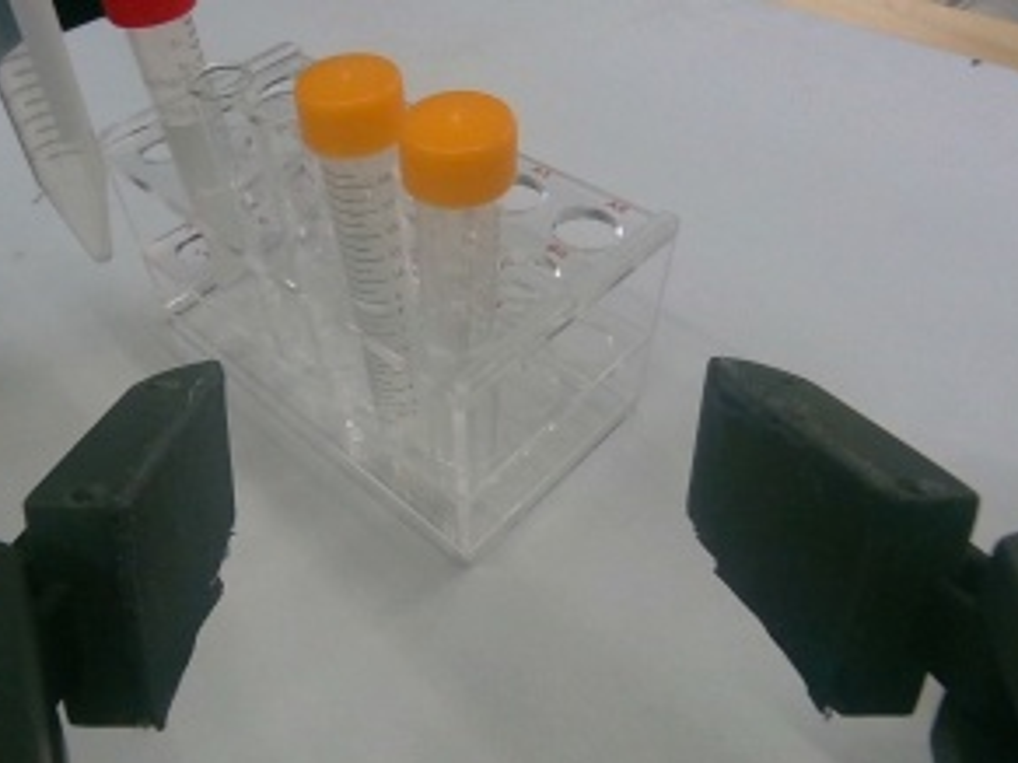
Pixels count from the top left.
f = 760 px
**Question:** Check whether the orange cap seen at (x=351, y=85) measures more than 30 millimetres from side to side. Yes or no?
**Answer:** No

